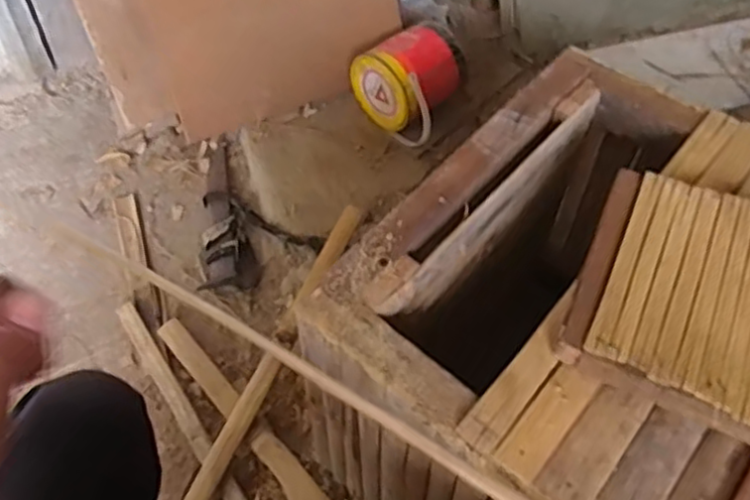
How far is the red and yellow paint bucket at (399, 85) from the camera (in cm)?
128.2
